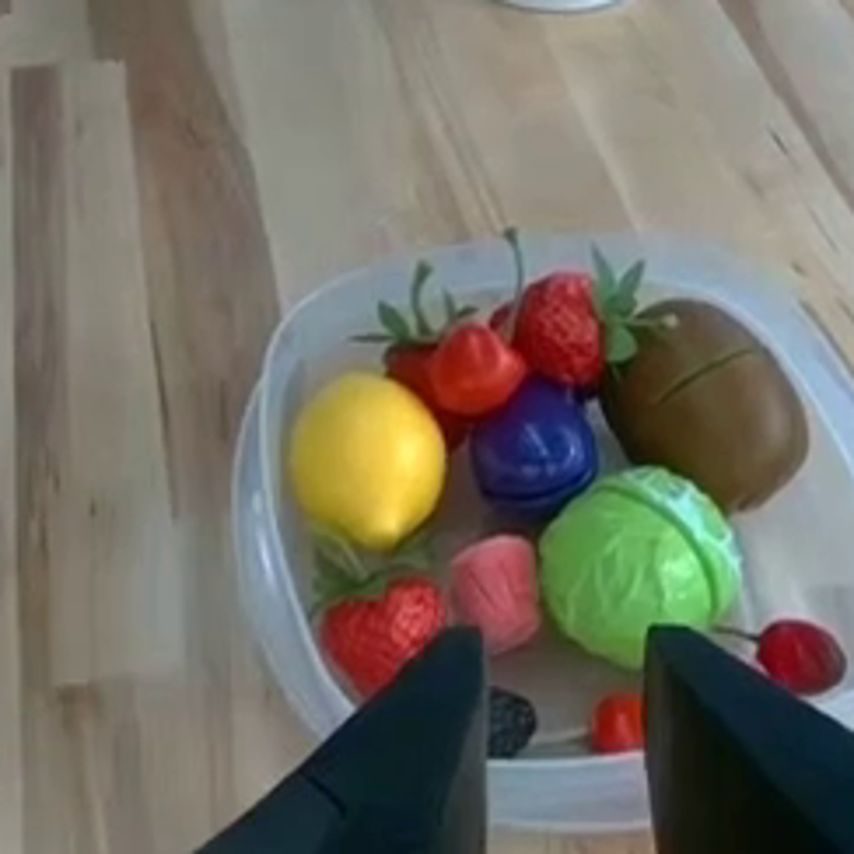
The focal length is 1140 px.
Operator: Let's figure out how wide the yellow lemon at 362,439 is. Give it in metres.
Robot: 0.044 metres
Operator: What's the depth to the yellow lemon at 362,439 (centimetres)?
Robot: 30.1 centimetres
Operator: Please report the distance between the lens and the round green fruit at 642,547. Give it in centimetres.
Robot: 28.7 centimetres
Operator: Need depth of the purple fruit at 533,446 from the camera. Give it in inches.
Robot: 12.2 inches
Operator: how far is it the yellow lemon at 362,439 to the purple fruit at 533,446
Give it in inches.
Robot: 1.8 inches
